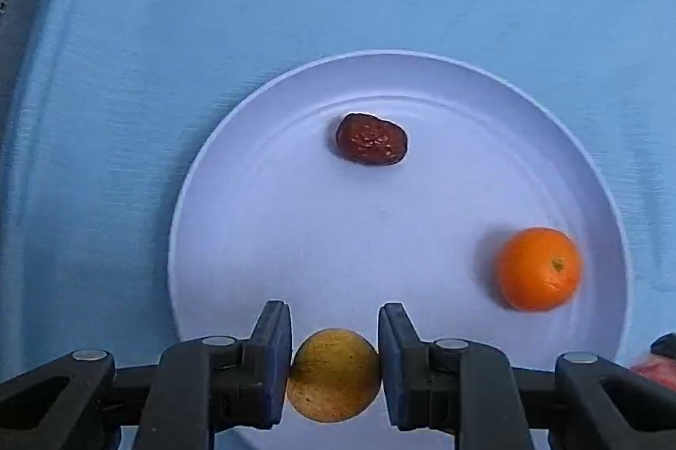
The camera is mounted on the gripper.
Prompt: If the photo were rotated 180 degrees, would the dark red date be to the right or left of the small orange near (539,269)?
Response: Right.

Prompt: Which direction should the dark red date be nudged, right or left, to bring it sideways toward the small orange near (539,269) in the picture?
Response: Right.

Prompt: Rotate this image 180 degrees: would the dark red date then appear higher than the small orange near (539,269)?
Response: No.

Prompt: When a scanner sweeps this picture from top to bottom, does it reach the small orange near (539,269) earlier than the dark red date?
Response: No.

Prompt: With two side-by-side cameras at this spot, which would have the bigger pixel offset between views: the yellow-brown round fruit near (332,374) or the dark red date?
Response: The yellow-brown round fruit.

